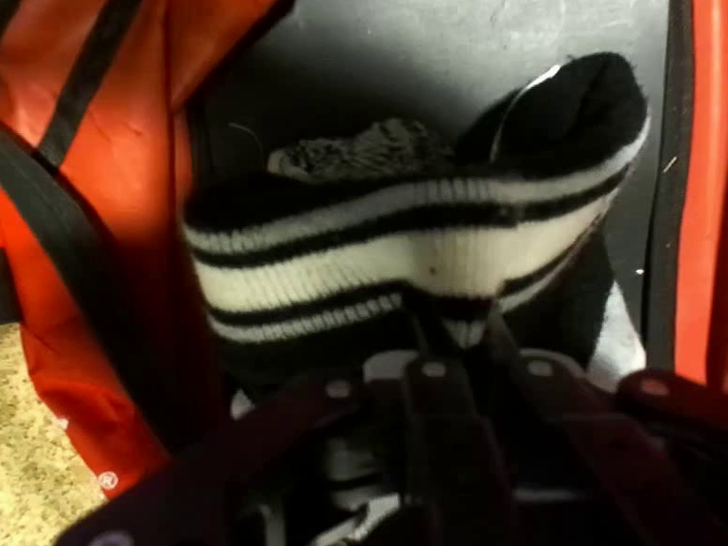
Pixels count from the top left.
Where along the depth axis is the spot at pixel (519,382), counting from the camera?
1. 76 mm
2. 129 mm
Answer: 2
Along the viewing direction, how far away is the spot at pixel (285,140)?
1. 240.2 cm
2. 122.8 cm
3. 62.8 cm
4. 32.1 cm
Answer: 4
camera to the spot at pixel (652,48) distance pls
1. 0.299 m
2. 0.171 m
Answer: 1
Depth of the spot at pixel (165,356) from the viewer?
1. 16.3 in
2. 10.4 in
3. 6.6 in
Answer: 2
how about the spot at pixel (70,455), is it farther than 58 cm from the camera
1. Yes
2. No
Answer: 2
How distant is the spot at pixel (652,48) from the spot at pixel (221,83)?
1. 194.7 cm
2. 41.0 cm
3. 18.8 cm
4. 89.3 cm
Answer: 3
